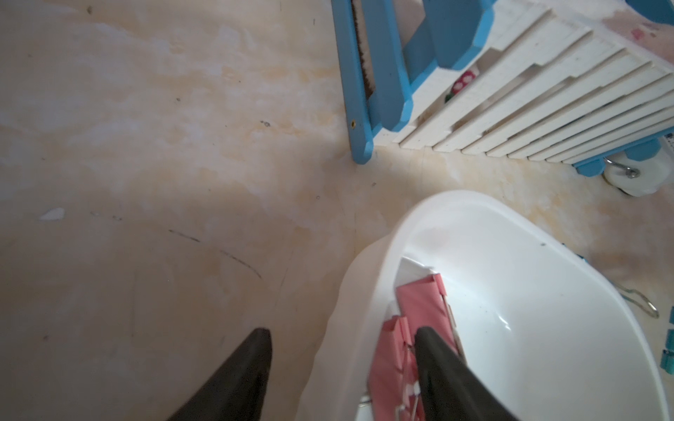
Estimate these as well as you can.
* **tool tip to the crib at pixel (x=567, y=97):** 0.19 meters
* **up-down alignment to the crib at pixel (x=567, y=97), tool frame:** 0.08 meters up
